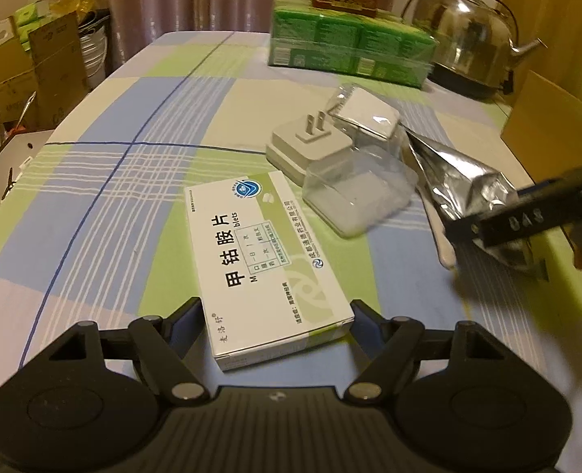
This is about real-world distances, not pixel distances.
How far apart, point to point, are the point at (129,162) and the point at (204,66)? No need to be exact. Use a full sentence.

distance from the point at (129,162) to the point at (204,66) is roughly 241 millimetres

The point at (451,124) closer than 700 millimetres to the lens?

Yes.

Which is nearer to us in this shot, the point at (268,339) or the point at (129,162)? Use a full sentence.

In the comparison between the point at (268,339) and the point at (129,162), the closer to the camera is the point at (268,339).

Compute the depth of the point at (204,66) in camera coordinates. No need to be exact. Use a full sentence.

The camera sees the point at (204,66) at a depth of 391 millimetres.

